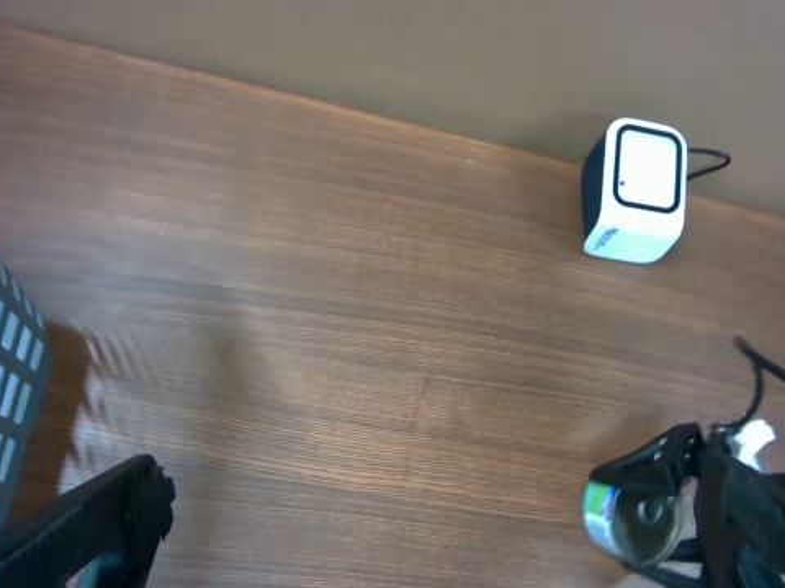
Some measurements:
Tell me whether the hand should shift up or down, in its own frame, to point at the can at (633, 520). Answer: Down
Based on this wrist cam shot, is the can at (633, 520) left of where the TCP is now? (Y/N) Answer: N
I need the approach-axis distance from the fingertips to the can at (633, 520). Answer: About 201 mm
